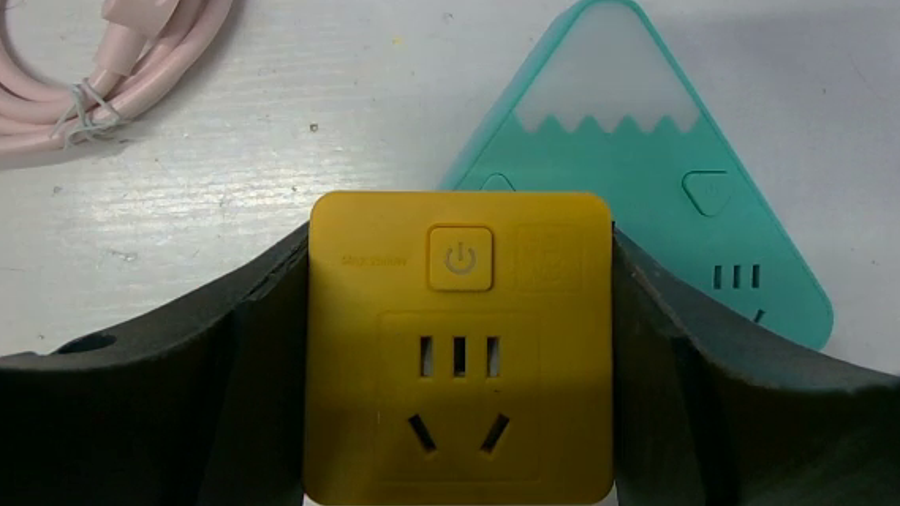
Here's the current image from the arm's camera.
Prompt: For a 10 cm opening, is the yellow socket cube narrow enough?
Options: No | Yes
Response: Yes

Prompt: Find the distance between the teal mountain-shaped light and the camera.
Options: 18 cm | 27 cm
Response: 18 cm

